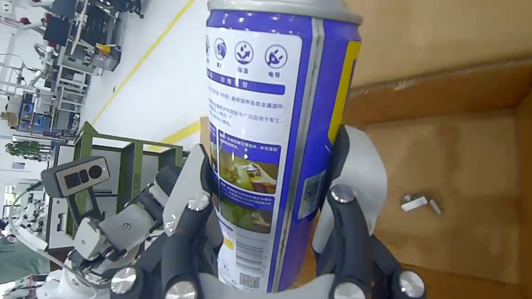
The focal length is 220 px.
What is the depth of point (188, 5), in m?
2.524
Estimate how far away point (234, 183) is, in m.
0.099
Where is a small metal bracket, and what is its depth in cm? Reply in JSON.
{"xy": [419, 203], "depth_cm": 30.4}
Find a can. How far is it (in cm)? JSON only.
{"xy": [273, 96], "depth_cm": 7.8}
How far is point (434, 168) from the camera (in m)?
0.308
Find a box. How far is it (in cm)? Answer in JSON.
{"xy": [449, 3], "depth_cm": 16.3}
